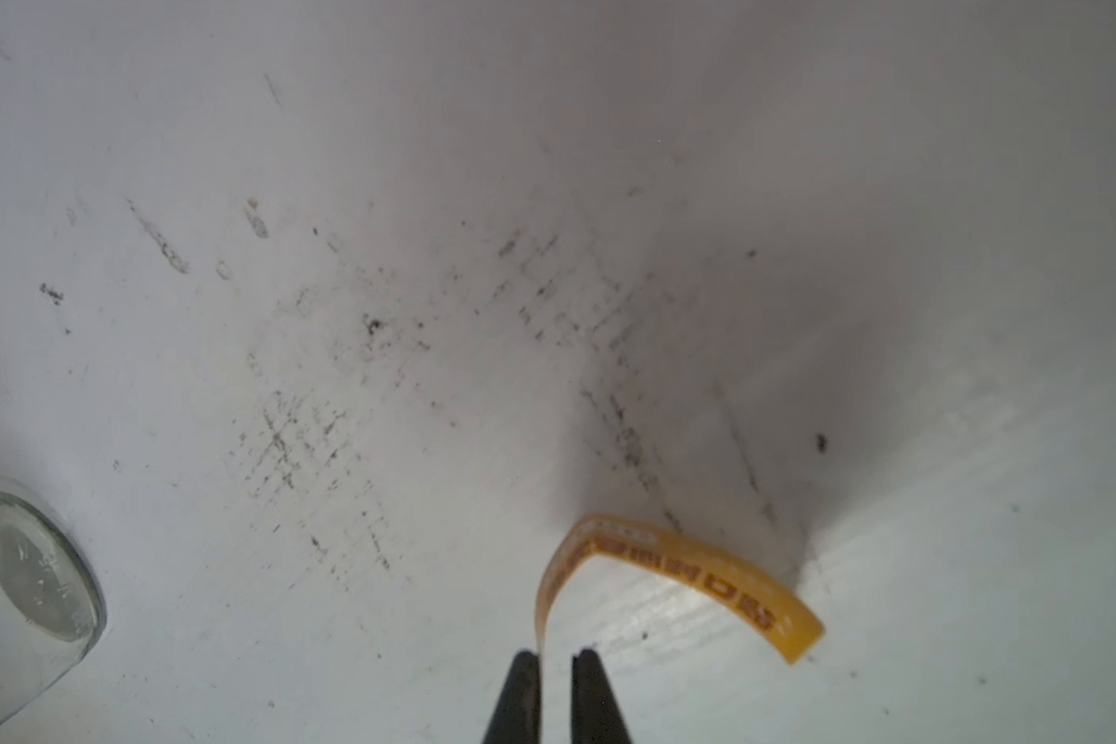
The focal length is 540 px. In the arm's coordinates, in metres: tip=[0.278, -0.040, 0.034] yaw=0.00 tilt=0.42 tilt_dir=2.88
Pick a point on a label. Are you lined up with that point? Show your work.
Label: at (692, 572)
Spot straight below the gripper: (602, 586)
Offset right in the picture ≈ 0.019 m
Offset up in the picture ≈ 0.012 m
Picture right, in the arm's axes = (cos(yaw), sin(yaw)) = (cos(0.00), sin(0.00)) = (1.000, 0.000)
Picture up, in the arm's axes = (-sin(yaw), cos(yaw)) = (0.000, 1.000)
Move = offset right * picture right + offset up * picture up = 0.019 * (1.000, 0.000) + 0.012 * (0.000, 1.000) = (0.019, 0.012) m
Target = tip + move = (0.278, -0.040) + (0.019, 0.012) = (0.297, -0.028) m
Length of the move = sqrt(0.019^2 + 0.012^2) = 0.022 m
Lined up (within 0.02 m)? 0.022 >= 0.02, so no
